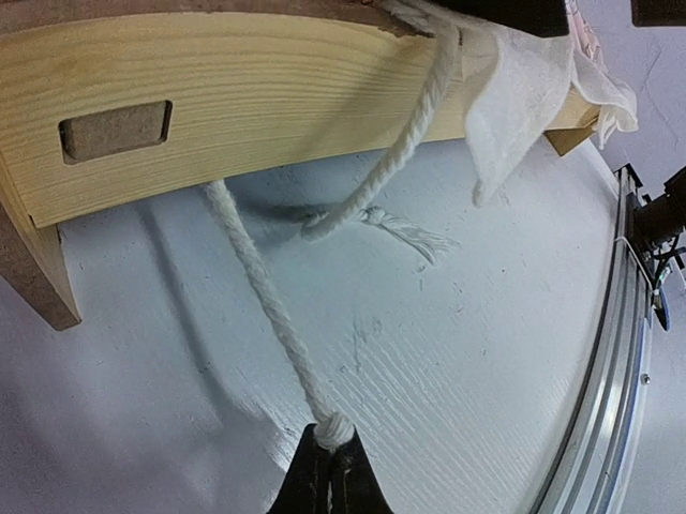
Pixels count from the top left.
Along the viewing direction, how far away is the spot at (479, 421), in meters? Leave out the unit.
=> 0.158
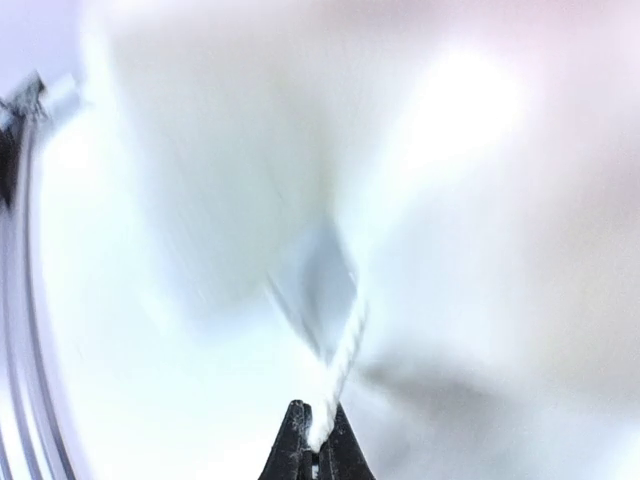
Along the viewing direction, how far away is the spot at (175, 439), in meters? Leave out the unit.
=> 0.127
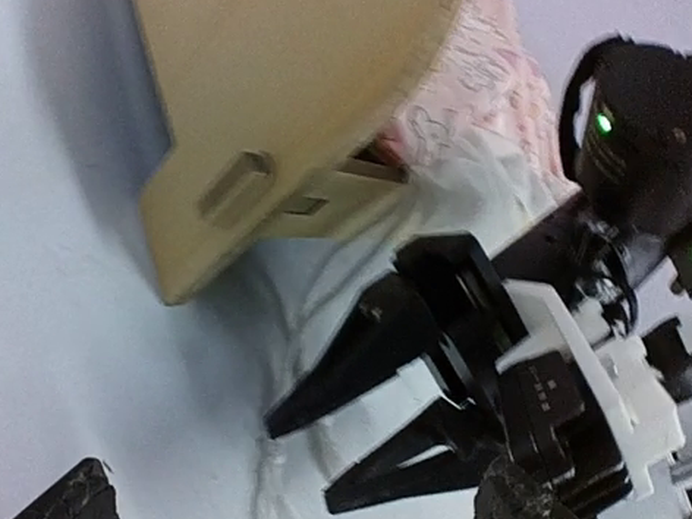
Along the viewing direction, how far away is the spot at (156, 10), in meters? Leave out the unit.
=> 0.227
